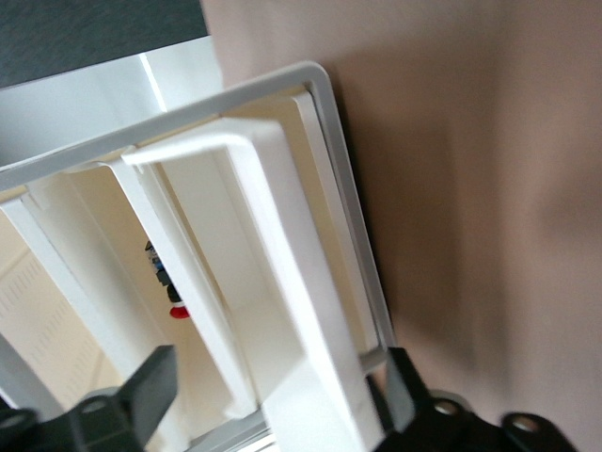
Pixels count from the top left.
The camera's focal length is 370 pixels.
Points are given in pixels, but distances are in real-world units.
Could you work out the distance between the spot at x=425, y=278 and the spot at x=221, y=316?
Approximately 180 millimeters

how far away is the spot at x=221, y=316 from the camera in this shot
Approximately 327 millimeters

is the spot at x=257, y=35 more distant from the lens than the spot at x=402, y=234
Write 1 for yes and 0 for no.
1

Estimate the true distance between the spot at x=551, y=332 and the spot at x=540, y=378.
Approximately 34 millimeters

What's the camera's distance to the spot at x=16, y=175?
Approximately 212 millimeters

